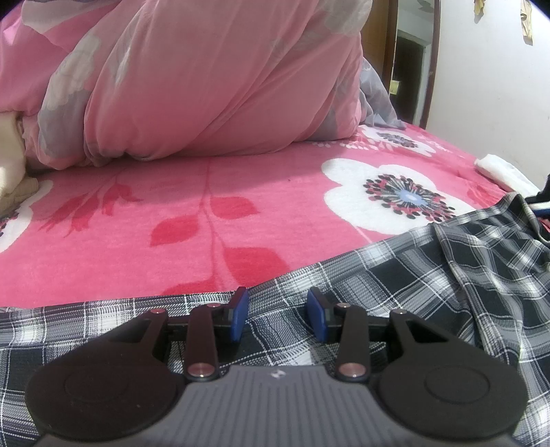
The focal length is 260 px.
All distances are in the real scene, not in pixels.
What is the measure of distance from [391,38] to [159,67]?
11.010ft

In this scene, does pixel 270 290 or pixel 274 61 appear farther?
pixel 274 61

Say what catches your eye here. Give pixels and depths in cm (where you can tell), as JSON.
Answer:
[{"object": "cream cloth", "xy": [10, 165]}, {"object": "pink flowered blanket", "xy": [172, 213], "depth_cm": 23.7}, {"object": "big pink duvet", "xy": [206, 79], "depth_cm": 22.3}, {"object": "black-and-white plaid garment", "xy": [430, 275], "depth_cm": 16.8}]

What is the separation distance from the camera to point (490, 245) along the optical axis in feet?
0.700

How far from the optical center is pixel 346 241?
0.720 feet

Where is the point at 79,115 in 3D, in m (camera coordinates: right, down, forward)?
(-0.228, -0.137, 0.208)

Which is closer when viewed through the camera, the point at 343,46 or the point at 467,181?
the point at 343,46

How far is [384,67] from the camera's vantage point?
245.8 centimetres

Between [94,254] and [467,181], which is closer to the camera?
[94,254]

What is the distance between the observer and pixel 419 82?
2449 millimetres

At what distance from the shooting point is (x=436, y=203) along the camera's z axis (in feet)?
0.988

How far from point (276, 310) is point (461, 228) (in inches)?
9.13

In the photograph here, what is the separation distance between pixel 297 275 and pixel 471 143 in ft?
6.402

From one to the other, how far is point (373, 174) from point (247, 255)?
0.250m

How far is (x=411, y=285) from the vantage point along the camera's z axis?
161 millimetres

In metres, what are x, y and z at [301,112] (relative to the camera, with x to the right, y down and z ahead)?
(0.035, -0.173, 0.339)

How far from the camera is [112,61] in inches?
6.67

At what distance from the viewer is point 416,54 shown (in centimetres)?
229.7
